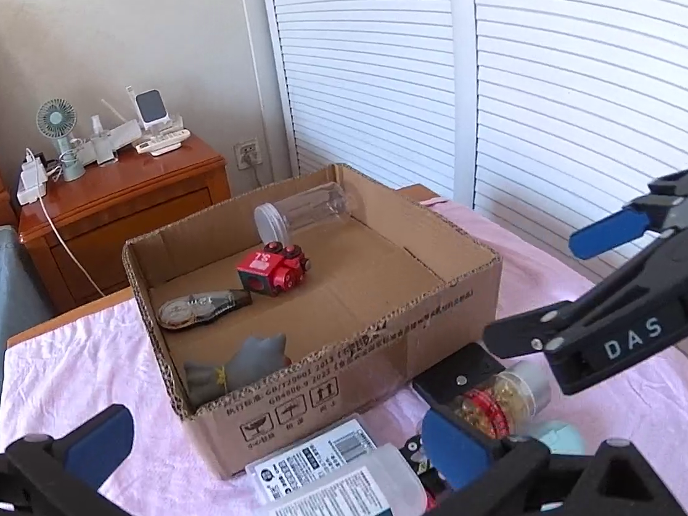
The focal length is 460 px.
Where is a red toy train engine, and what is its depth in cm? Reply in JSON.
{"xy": [270, 272], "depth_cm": 40.6}
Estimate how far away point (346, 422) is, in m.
0.306
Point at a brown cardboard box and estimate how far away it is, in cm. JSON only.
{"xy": [397, 288], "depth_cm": 39.5}
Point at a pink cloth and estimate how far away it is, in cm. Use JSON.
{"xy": [640, 408], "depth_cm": 26.2}
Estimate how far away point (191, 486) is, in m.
0.297
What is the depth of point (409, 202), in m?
0.395
